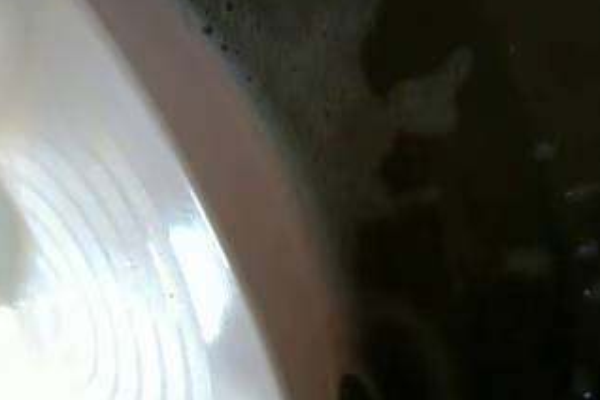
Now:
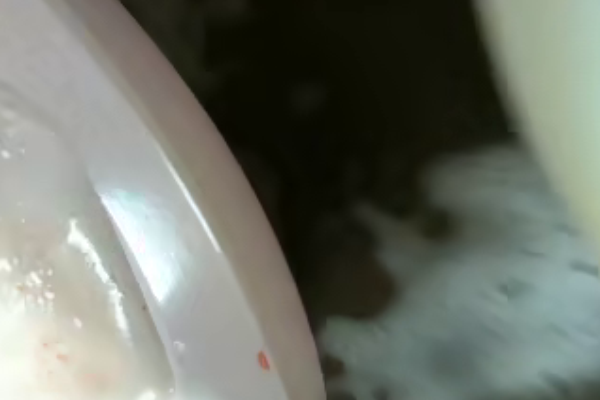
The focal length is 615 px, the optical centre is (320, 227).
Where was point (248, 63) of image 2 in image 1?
[422, 180]
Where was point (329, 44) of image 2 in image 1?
[560, 181]
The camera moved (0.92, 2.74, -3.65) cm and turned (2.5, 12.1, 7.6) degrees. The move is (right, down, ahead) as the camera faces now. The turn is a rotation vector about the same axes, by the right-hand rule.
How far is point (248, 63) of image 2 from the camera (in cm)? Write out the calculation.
Same point in image 1: (422, 180)
Lens distortion: small
With the camera's turn undone = (422, 180) rotated by (-2.5, -12.1, -7.6) degrees = (286, 203)
Shift in y = 203 - 63 = 140 px
Pixels from centre = 203 - 227 = -24 px
Depth = (focal length * move down - pixels from centre * move ahead) / shift = (615 * 2.74 - (-24) * (-3.65)) / 140 = (1685.1 - 87.6) / 140 = 1597.5 / 140 = 11.4 cm
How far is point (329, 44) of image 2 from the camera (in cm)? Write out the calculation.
Same point in image 1: (560, 181)
Lens distortion: small
With the camera's turn undone = (560, 181) rotated by (-2.5, -12.1, -7.6) degrees = (414, 189)
Shift in y = 189 - 44 = 145 px
Pixels from centre = 189 - 227 = -38 px
Depth = (focal length * move down - pixels from centre * move ahead) / shift = (615 * 2.74 - (-38) * (-3.65)) / 145 = (1685.1 - 138.7) / 145 = 1546.4 / 145 = 10.7 cm
